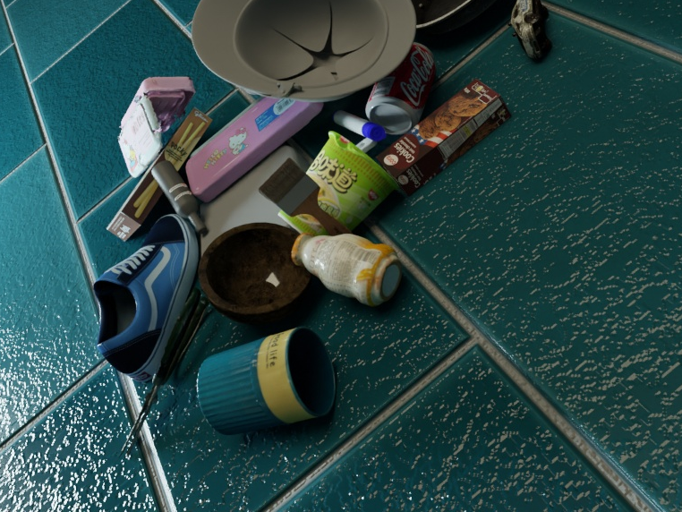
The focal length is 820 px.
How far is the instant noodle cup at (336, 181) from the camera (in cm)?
89.3
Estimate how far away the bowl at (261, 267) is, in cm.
88.1
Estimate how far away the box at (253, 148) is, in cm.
109.2
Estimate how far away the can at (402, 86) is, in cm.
97.3
